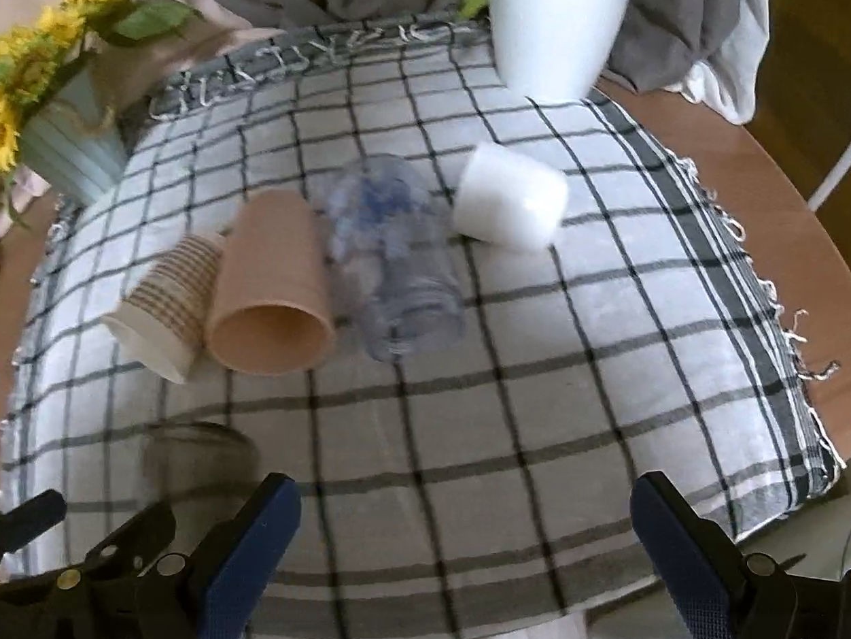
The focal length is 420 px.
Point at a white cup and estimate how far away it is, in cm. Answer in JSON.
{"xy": [510, 205], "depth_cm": 24.2}
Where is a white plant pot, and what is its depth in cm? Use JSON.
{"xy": [554, 26], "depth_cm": 28.8}
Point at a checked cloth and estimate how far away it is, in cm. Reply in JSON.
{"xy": [595, 367], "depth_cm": 25.3}
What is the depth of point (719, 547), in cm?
7.0
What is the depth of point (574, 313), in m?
0.269
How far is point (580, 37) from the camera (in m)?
0.298
